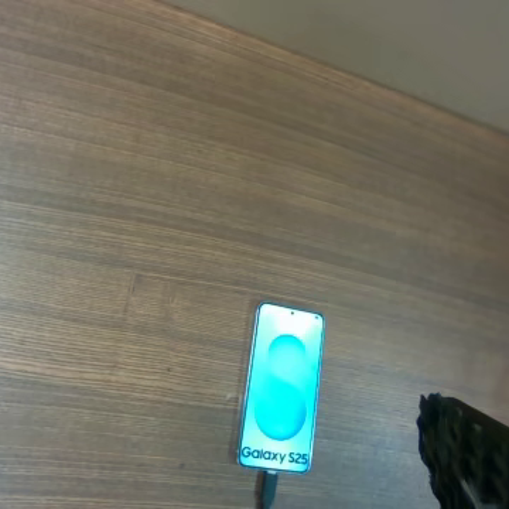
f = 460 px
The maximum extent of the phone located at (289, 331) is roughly 146 millimeters.
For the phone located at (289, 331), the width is 70 millimeters.
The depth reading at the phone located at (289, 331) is 433 millimeters.
